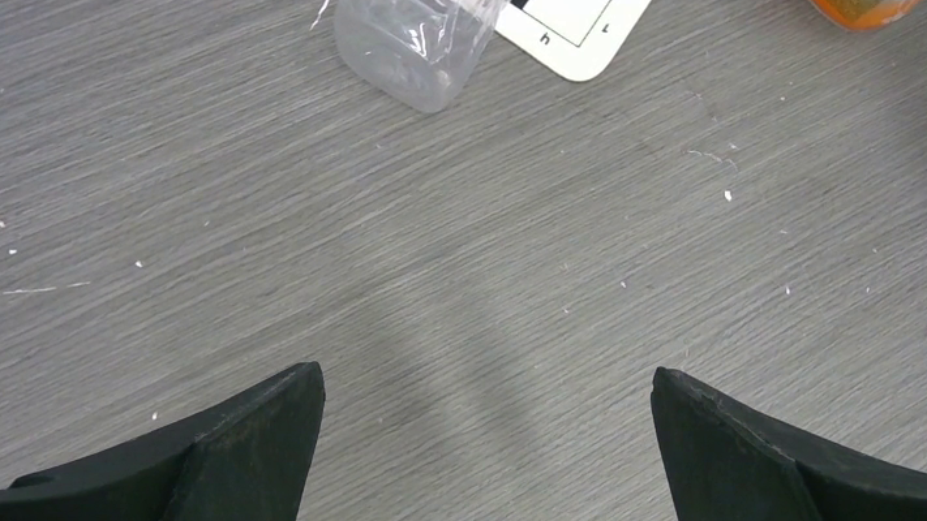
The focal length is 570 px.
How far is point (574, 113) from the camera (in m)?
0.306
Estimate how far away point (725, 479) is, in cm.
10.4
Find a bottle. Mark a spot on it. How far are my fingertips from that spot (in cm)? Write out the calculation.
Where the fingertips would meet: pixel (483, 377), depth ≈ 14.9 cm
Bottle: pixel (412, 38), depth ≈ 23.8 cm
Ahead = object depth - fingertip depth = 23.8 - 14.9 = 8.9 cm
Right of the fingertips ≈ -3.2 cm
Down from the fingertips ≈ -13.2 cm
Total distance = sqrt(ahead^2 + right^2 + down^2) = sqrt(8.9^2 + (-3.2)^2 + (-13.2)^2) = 16.2 cm
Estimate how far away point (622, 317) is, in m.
0.297
